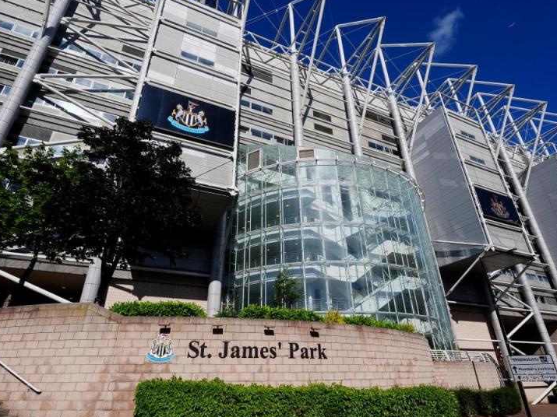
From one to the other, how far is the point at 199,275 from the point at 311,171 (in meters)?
11.7

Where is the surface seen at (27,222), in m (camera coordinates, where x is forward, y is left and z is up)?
(14.42, 11.67, -0.70)

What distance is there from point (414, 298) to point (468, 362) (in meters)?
5.94

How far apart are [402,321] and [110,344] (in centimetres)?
1738

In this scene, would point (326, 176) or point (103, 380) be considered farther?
point (326, 176)

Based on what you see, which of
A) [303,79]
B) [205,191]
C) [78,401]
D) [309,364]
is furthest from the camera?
[303,79]

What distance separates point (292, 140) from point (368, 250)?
60.3ft

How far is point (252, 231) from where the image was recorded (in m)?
23.4

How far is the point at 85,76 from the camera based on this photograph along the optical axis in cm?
2500

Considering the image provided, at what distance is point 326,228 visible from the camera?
859 inches

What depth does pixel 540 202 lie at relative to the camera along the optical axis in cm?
4974

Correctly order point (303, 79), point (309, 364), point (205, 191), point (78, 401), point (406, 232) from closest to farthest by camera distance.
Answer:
point (78, 401) < point (309, 364) < point (205, 191) < point (406, 232) < point (303, 79)

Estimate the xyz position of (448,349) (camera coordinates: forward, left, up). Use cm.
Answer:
(2256, -1244, -1040)

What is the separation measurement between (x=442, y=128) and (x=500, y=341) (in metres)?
26.0

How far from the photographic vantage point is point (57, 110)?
25249 millimetres

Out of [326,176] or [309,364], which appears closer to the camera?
[309,364]

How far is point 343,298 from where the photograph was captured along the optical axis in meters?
19.5

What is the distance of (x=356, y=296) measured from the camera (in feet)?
64.8

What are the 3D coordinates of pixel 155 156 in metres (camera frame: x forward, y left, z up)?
(14.61, 5.73, 2.38)

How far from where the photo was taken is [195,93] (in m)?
25.7

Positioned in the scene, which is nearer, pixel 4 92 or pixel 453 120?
pixel 4 92

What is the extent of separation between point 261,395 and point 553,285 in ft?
154

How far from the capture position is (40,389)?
377 inches
